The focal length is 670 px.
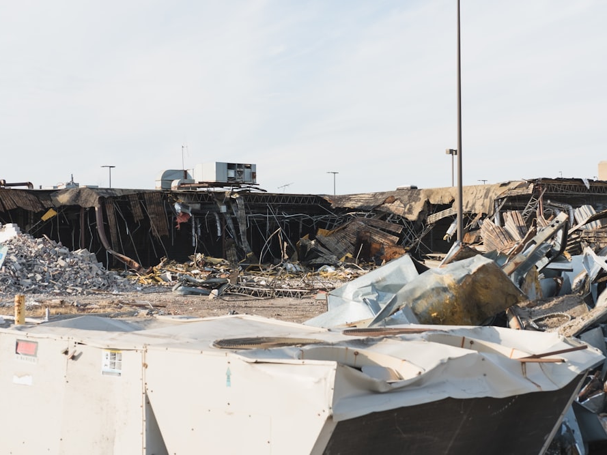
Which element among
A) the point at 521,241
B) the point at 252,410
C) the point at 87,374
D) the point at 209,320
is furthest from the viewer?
the point at 521,241

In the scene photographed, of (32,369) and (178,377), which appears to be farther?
(32,369)

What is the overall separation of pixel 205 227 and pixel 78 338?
75.2 feet

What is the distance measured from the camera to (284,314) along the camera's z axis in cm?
1485

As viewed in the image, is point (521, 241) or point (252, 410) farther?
point (521, 241)

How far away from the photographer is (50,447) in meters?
4.68

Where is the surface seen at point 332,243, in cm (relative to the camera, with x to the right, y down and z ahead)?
(118, 65, 2775)

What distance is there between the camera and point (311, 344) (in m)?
4.46

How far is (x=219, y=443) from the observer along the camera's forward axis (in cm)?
389

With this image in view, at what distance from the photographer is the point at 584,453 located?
17.3 ft

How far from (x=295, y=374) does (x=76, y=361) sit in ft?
5.94

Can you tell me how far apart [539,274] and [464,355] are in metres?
5.59

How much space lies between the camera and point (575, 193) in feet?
81.1

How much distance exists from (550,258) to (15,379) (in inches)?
290

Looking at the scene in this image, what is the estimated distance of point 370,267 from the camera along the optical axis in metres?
26.1

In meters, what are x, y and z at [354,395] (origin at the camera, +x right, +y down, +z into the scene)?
(0.27, 0.89, 3.57)

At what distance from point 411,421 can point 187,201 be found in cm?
2295

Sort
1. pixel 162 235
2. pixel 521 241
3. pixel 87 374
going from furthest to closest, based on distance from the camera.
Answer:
pixel 162 235 → pixel 521 241 → pixel 87 374

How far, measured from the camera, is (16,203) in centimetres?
2365

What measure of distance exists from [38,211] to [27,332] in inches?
818

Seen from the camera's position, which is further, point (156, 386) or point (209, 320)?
point (209, 320)

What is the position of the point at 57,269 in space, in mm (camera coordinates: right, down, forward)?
(-7453, 1260, 20511)

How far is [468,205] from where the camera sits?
83.1 ft
